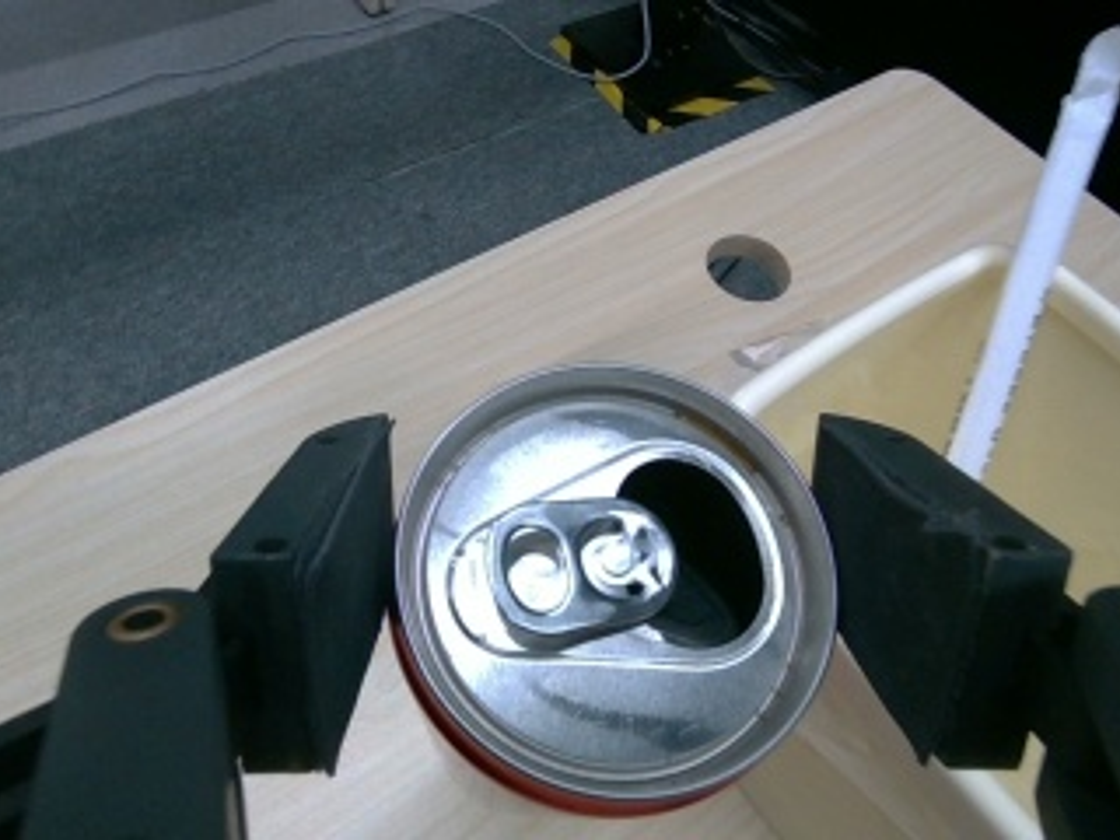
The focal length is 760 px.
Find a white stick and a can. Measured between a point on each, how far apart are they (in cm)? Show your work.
White stick: at (1114, 50), depth ≈ 21.8 cm
Can: at (614, 621), depth ≈ 8.5 cm
Offset in the image plane ≈ 20.4 cm
Depth offset = 21.8 - 8.5 = 13.3 cm
Total distance = √(offset in the image plane² + depth offset²) = √(20.4² + 13.3²) = 24.4 cm
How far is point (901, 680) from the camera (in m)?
0.082
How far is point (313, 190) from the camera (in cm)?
128.6
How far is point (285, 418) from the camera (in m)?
0.355
